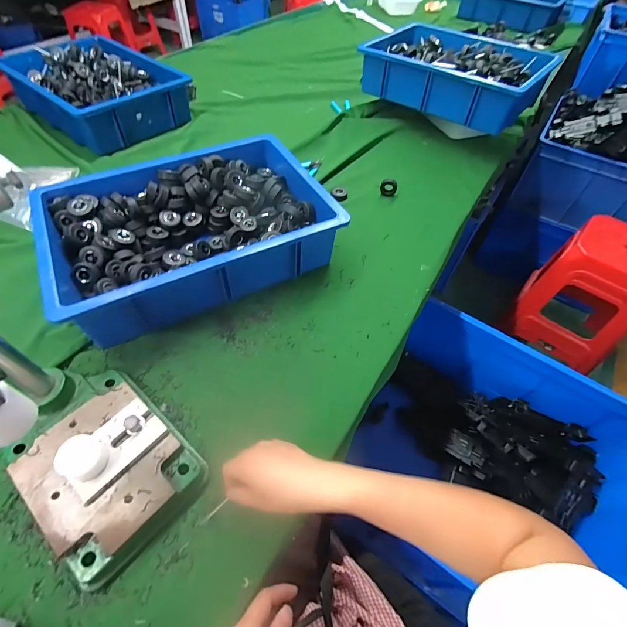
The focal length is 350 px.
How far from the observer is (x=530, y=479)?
2.464 ft

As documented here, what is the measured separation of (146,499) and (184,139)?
0.822 meters

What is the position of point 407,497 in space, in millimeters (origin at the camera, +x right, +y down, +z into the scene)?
(88, 173, 327)

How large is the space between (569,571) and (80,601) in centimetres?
44.1

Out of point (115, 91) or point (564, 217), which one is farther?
point (564, 217)

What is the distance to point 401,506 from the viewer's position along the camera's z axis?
32.4cm

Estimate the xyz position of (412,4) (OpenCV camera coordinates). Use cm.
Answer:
(45.3, -141.6, 159.9)

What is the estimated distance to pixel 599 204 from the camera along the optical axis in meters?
1.238

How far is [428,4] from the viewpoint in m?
1.618

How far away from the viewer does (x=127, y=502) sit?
37.6cm

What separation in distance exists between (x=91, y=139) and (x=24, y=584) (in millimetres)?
828

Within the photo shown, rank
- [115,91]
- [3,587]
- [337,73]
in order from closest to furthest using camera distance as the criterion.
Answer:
1. [3,587]
2. [115,91]
3. [337,73]

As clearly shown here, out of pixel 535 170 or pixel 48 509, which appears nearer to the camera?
pixel 48 509

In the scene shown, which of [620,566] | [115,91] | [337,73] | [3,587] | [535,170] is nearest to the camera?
[3,587]

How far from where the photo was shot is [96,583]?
0.354m

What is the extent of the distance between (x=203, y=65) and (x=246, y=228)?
92.6cm

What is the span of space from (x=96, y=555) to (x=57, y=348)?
11.49 inches

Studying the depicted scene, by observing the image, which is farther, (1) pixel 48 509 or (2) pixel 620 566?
(2) pixel 620 566

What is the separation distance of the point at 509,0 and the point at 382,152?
1.297m

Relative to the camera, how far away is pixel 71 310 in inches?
17.24

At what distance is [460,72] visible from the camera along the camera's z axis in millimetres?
823

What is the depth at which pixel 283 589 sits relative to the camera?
1.140 feet

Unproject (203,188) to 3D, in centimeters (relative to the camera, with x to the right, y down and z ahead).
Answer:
(-19.8, -22.4, 62.7)
